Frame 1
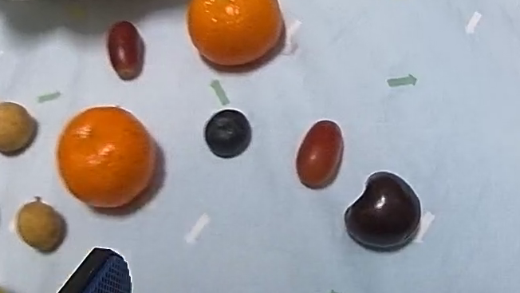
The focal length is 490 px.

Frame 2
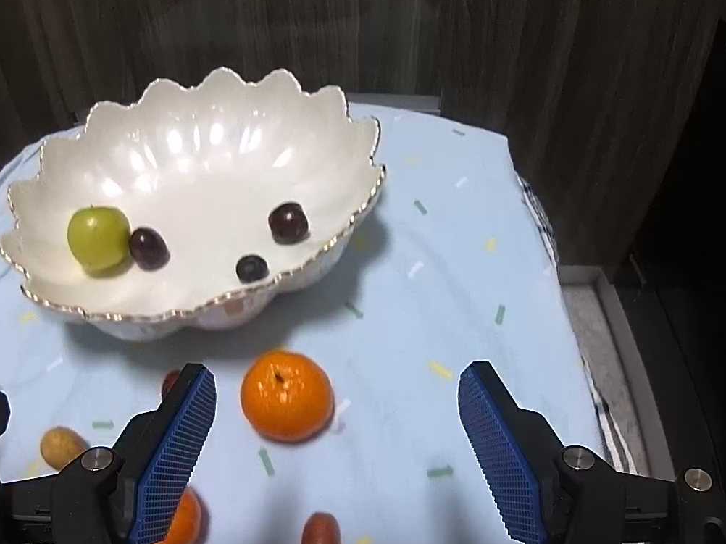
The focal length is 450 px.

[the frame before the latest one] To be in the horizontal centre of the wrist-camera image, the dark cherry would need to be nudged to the left.
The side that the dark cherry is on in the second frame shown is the left.
